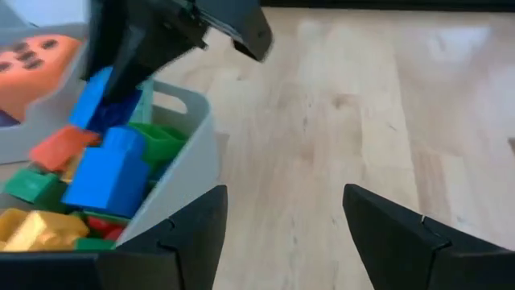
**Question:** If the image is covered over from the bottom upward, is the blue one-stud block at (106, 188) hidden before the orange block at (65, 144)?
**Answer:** yes

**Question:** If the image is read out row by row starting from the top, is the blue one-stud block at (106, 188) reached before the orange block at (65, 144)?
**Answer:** no

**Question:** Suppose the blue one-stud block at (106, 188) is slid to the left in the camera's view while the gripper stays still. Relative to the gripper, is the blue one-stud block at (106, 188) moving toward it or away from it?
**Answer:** away from it

